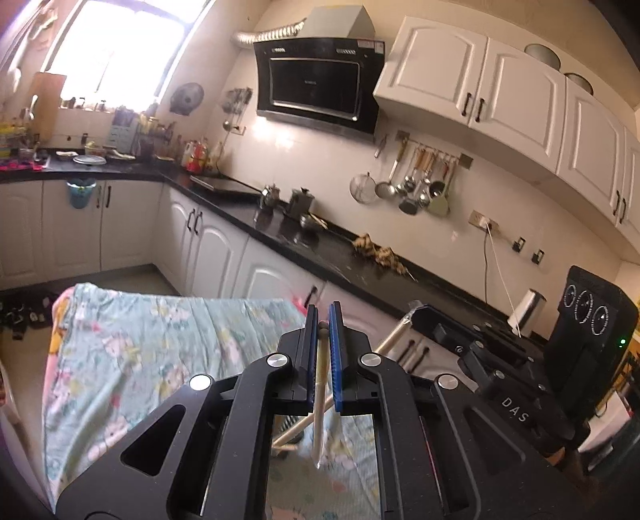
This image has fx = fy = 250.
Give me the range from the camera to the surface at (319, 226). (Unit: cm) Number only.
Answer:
120.2
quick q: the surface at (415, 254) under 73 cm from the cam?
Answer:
nope
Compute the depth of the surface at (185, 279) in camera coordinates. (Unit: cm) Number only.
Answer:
128.8
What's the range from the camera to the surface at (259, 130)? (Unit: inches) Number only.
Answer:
63.1
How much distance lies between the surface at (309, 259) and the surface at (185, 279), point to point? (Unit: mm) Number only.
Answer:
867
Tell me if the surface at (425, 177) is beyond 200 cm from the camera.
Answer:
nope
